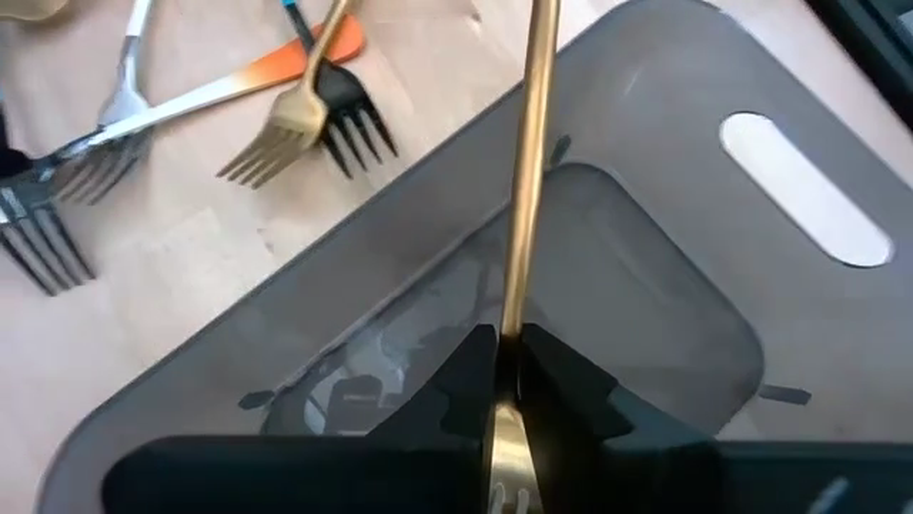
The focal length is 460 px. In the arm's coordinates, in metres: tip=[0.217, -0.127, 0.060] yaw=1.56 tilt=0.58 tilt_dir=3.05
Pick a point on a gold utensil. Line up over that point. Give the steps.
Gold utensil: pixel (290, 134)
Spot straight below the gripper: (478, 352)
Offset right in the image ≈ -0.077 m
Offset up in the image ≈ 0.087 m
Image right, in the arm's axes = (cos(yaw), sin(yaw)) = (cos(1.56), sin(1.56)) = (0.011, 1.000)
Image up, in the arm's axes = (-sin(yaw), cos(yaw)) = (-1.000, 0.011)
Move = offset right × image right + offset up × image up = -0.077 × (0.011, 1.000) + 0.087 × (-1.000, 0.011) = (-0.088, -0.076) m
Goal = tip + move = (0.217, -0.127) + (-0.088, -0.076) = (0.129, -0.203) m
Distance to move = √((-0.088)² + (-0.076)²) = 0.116 m
Lined up before moving (within 0.02 m)? 0.116 ≥ 0.02, so no
